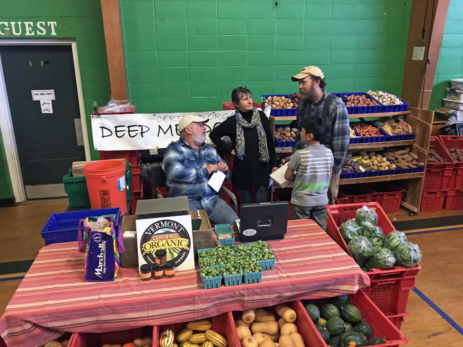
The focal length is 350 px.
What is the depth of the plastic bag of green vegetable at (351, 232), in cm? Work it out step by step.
Edge pixels: (341, 235), (359, 225)
Real size: about 16.1 cm
Size in the image = sqrt((359 - 341)^2 + (235 - 225)^2) = 21 px
Distance = focal length * real size / size in the image = 350 * 16.1 / 21 = 268.3 cm
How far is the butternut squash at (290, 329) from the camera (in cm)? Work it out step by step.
Edge pixels: (280, 330), (298, 330)
Real size: about 11.0 cm
Size in the image = 298 - 280 = 18 px
Distance = focal length * real size / size in the image = 350 * 11.0 / 18 = 213.9 cm
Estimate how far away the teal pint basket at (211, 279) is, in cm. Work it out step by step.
Edge pixels: (210, 266), (214, 288)
Real size: about 12.5 cm
Size in the image = sqrt((214 - 210)^2 + (288 - 266)^2) = 22 px
Distance = focal length * real size / size in the image = 350 * 12.5 / 22 = 198.9 cm
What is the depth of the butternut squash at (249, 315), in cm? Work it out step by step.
Edge pixels: (248, 309), (248, 324)
Real size: about 9.4 cm
Size in the image = 324 - 309 = 15 px
Distance = focal length * real size / size in the image = 350 * 9.4 / 15 = 219.3 cm
